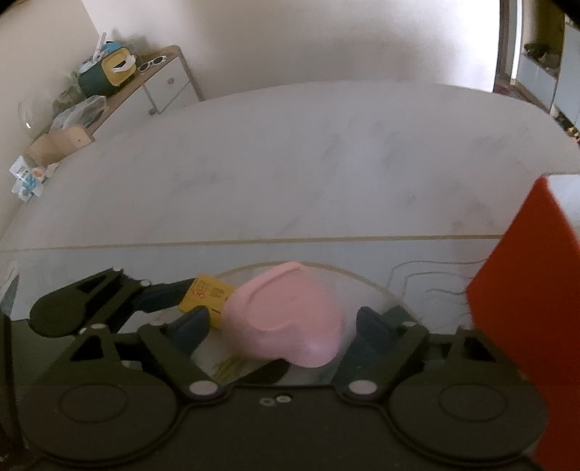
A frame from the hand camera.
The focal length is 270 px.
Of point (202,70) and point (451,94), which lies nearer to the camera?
point (451,94)
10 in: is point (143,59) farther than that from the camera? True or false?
true
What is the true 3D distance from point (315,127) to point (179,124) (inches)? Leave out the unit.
8.7
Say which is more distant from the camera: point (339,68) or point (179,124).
point (339,68)
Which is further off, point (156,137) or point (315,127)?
point (156,137)
